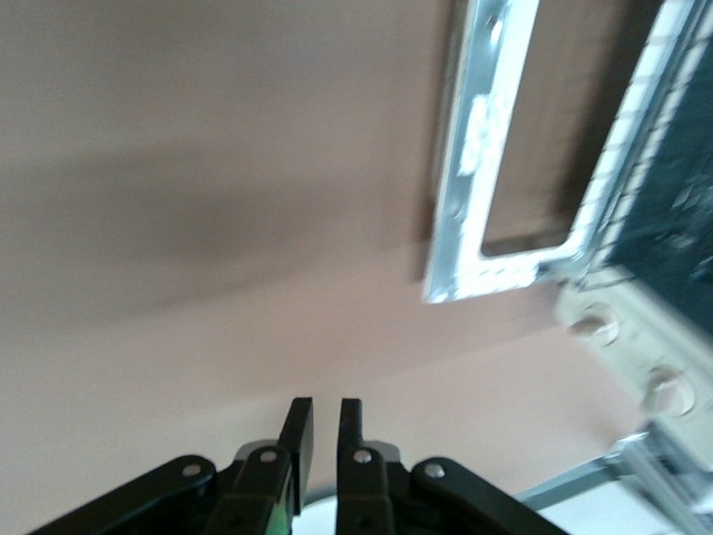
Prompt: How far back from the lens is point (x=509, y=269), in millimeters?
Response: 360 mm

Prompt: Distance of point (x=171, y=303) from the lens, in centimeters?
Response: 31.4 cm

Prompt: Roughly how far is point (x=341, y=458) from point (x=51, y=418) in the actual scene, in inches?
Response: 13.5 in

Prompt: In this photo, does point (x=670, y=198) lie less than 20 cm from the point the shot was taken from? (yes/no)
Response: No

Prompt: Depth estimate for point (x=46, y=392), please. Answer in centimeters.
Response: 32.4 cm

